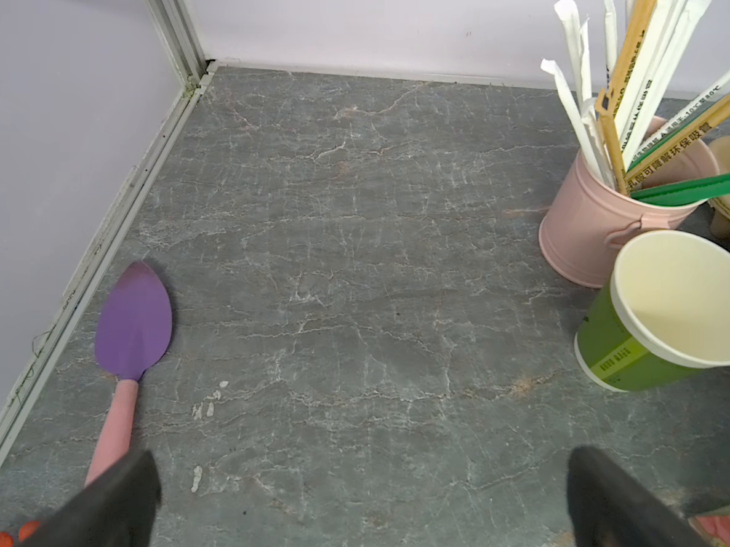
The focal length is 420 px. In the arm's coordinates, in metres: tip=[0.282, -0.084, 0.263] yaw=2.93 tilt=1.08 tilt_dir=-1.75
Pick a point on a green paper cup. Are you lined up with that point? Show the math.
Green paper cup: pixel (679, 315)
Where the gripper would land if lowered vertically: (363, 529)
Offset right in the picture ≈ 0.242 m
Offset up in the picture ≈ 0.122 m
Picture right, in the arm's axes = (cos(yaw), sin(yaw)) = (cos(2.93), sin(2.93)) = (-0.978, 0.210)
Picture up, in the arm's axes = (-sin(yaw), cos(yaw)) = (-0.210, -0.978)
Move = offset right × picture right + offset up × picture up = 0.242 × (-0.978, 0.210) + 0.122 × (-0.210, -0.978) = (-0.262, -0.068) m
Target = tip + move = (0.282, -0.084) + (-0.262, -0.068) = (0.020, -0.152) m
Length of the move = √((-0.262)² + (-0.068)²) = 0.271 m
Lined up (within 0.02 m)? 0.271 ≥ 0.02, so no
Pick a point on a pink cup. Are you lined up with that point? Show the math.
Pink cup: pixel (593, 221)
Where the gripper would land if lowered vertically: (363, 529)
Offset right in the picture ≈ 0.188 m
Offset up in the picture ≈ 0.189 m
Picture right, in the arm's axes = (cos(yaw), sin(yaw)) = (cos(2.93), sin(2.93)) = (-0.978, 0.210)
Picture up, in the arm's axes = (-sin(yaw), cos(yaw)) = (-0.210, -0.978)
Move = offset right × picture right + offset up × picture up = 0.188 × (-0.978, 0.210) + 0.189 × (-0.210, -0.978) = (-0.224, -0.145) m
Target = tip + move = (0.282, -0.084) + (-0.224, -0.145) = (0.058, -0.229) m
Length of the move = √((-0.224)² + (-0.145)²) = 0.267 m
Lined up (within 0.02 m)? 0.267 ≥ 0.02, so no
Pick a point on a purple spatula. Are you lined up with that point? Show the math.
Purple spatula: pixel (133, 331)
Where the gripper would land if lowered vertically: (363, 529)
Offset right in the picture ≈ -0.213 m
Offset up in the picture ≈ 0.147 m
Picture right, in the arm's axes = (cos(yaw), sin(yaw)) = (cos(2.93), sin(2.93)) = (-0.978, 0.210)
Picture up, in the arm's axes = (-sin(yaw), cos(yaw)) = (-0.210, -0.978)
Move = offset right × picture right + offset up × picture up = -0.213 × (-0.978, 0.210) + 0.147 × (-0.210, -0.978) = (0.177, -0.188) m
Target = tip + move = (0.282, -0.084) + (0.177, -0.188) = (0.459, -0.272) m
Length of the move = √(0.177² + (-0.188)²) = 0.258 m
Lined up (within 0.02 m)? 0.258 ≥ 0.02, so no
